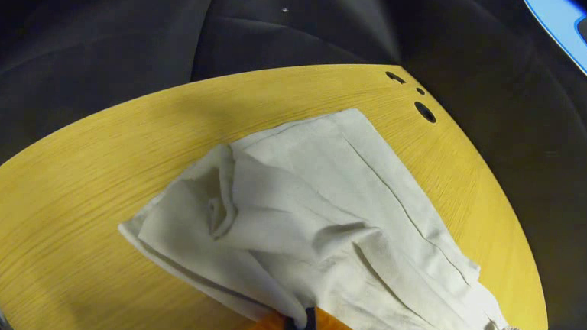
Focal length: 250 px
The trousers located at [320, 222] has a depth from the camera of 167 mm.
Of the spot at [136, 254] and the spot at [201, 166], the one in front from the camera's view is the spot at [136, 254].
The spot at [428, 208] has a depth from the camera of 226 mm.
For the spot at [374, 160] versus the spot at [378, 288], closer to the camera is the spot at [378, 288].
